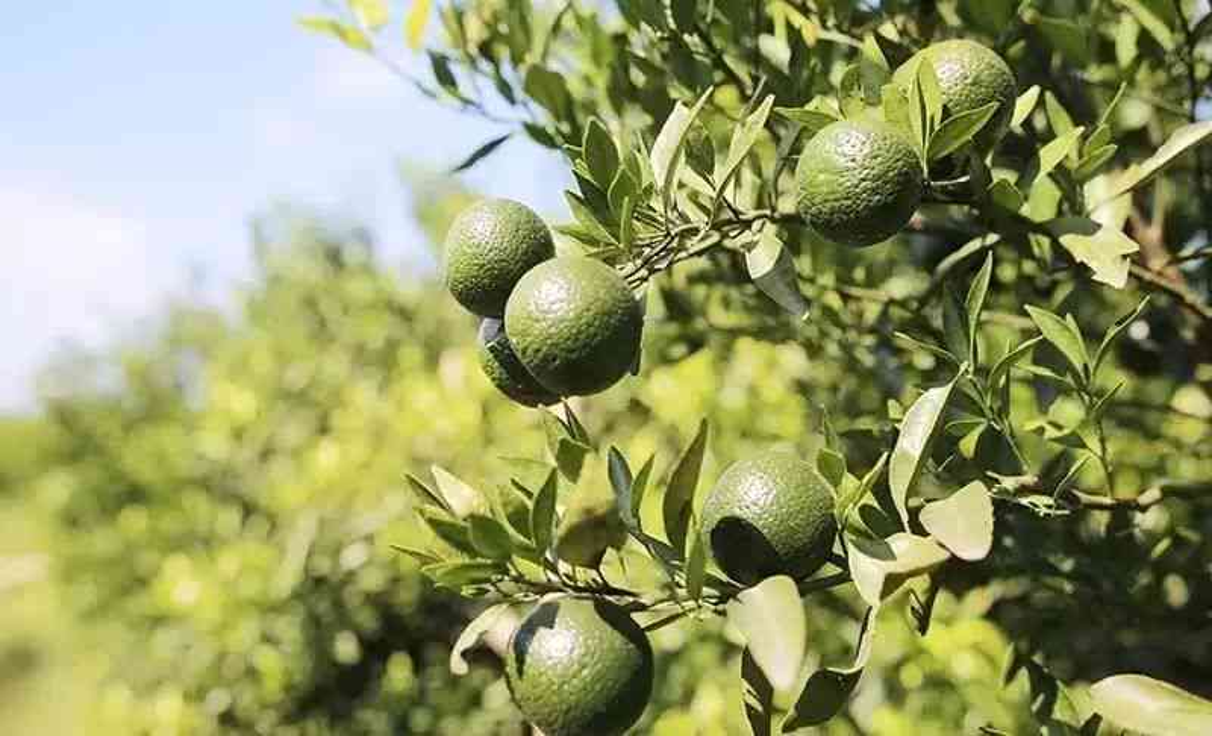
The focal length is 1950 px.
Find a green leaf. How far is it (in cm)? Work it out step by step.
Position in the image: (915, 444)
Endpoints: (902, 523), (937, 386)
Size in the image = √((937 - 902)² + (523 - 386)²) = 141 px
Actual size ≈ 6.3 cm
Depth = focal length × actual size / size in the image = 1950 × 6.3 / 141 = 87.1 cm
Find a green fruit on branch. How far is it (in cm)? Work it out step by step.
Position in the image: (574, 324)
Endpoints: (535, 267), (614, 383)
Size in the image = √((614 - 535)² + (383 - 267)²) = 140 px
Actual size ≈ 6.3 cm
Depth = focal length × actual size / size in the image = 1950 × 6.3 / 140 = 87.8 cm
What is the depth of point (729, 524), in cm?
88.0
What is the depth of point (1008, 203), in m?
0.974
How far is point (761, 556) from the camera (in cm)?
86.2
